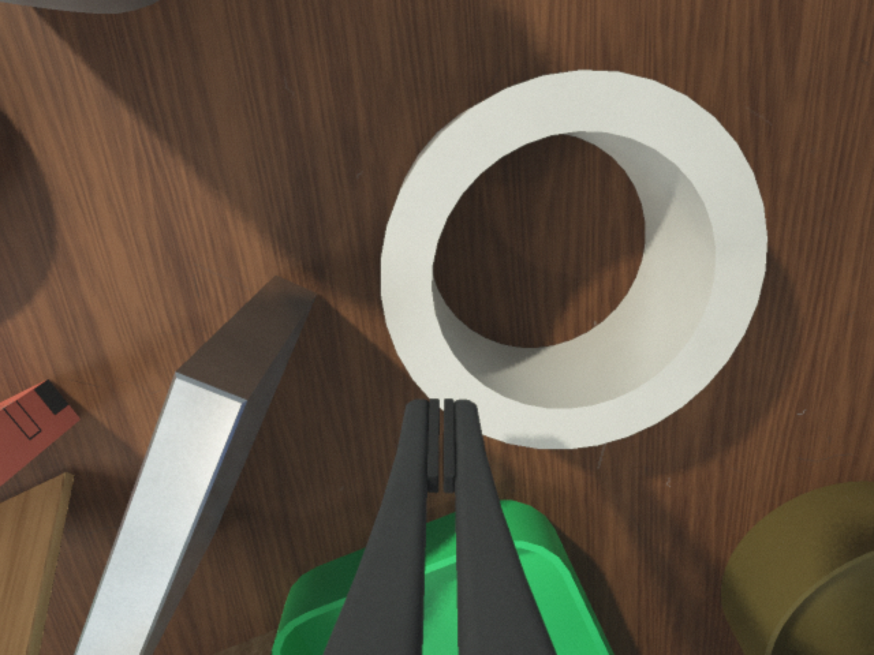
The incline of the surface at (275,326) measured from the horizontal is 90 degrees.
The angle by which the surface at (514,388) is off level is 90 degrees.
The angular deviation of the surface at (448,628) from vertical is 90 degrees.
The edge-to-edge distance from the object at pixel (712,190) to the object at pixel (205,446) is 3 centimetres.
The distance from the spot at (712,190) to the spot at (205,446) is 14 centimetres.
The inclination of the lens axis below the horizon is 70 degrees.
